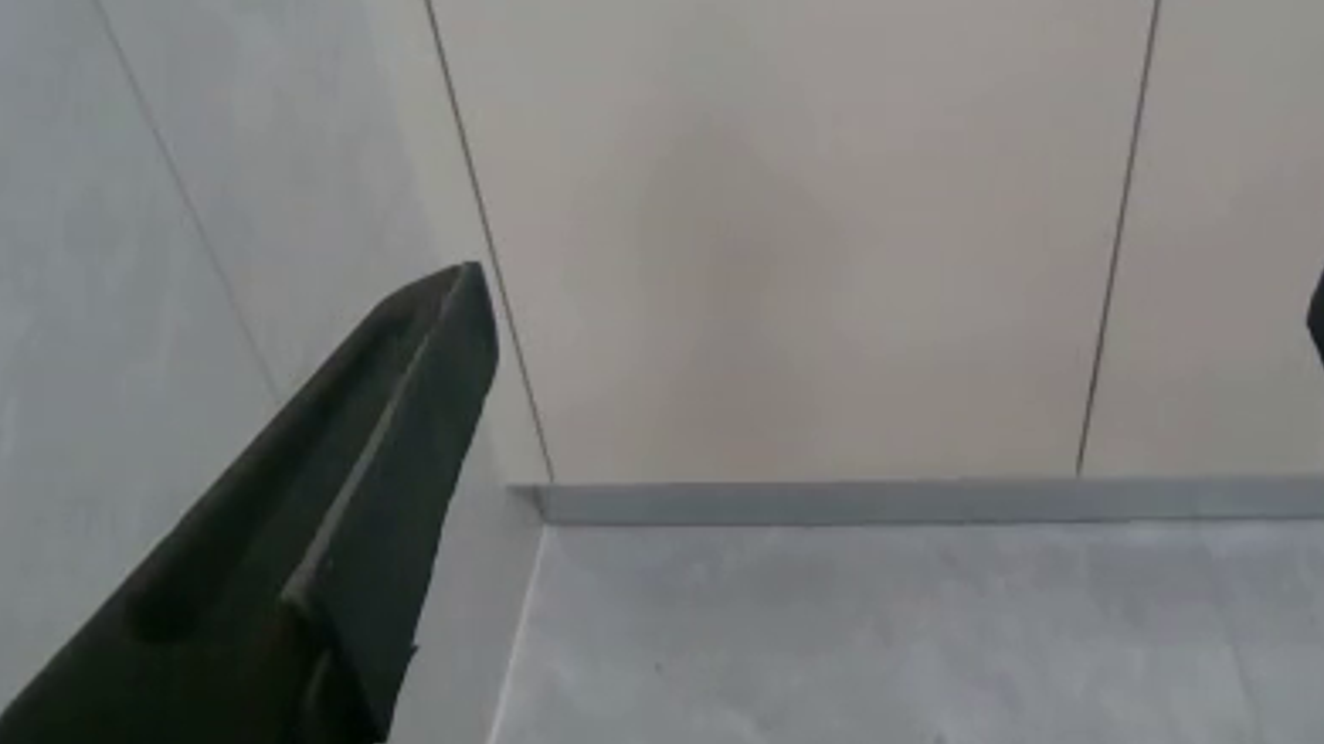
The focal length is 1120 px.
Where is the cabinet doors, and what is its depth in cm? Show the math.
Location: (833, 62)
Endpoints: (460, 101), (1135, 101)
Size in the image = 1135 - 460 = 675 px
Real size ~ 39.6 cm
Distance from the camera = focal length * real size / size in the image = 1120 * 39.6 / 675 = 65.7 cm
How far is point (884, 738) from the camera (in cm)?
80.9
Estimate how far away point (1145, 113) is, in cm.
65.8
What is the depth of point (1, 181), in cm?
36.5
